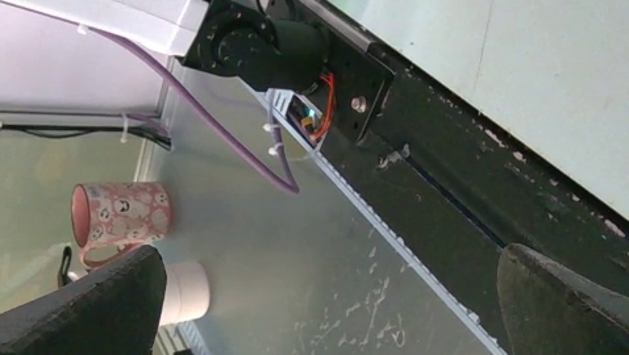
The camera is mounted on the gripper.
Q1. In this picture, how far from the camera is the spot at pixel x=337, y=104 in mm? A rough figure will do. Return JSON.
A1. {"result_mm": 517}

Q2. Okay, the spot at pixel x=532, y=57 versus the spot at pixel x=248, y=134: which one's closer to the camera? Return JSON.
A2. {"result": "spot at pixel x=532, y=57"}

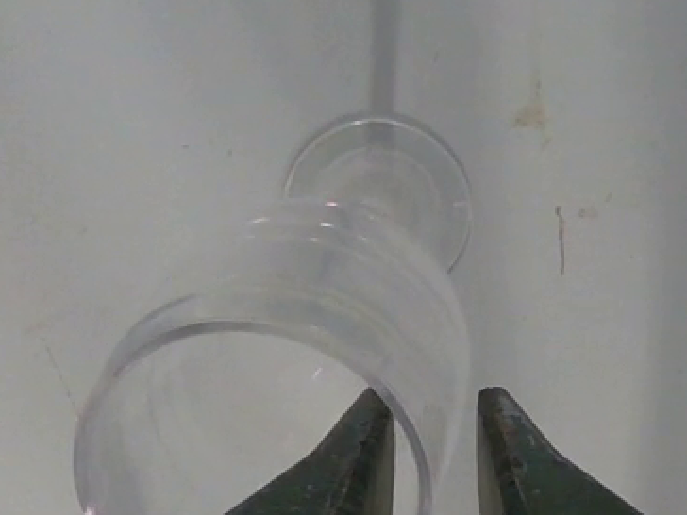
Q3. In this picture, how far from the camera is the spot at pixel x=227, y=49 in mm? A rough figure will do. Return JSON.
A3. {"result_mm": 291}

